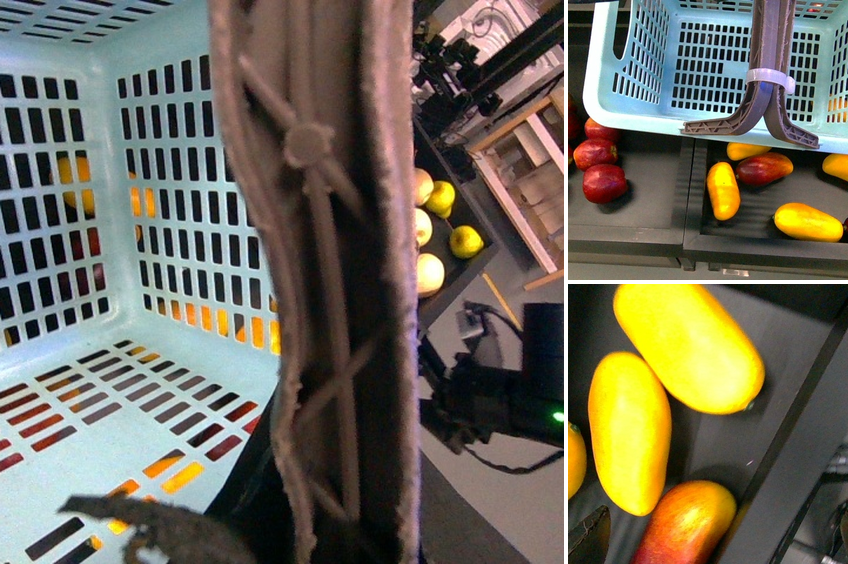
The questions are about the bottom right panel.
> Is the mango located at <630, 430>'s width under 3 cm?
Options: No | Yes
No
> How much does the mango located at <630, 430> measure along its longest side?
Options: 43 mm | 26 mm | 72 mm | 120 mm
120 mm
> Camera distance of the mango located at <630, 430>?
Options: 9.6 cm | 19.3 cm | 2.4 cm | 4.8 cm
19.3 cm
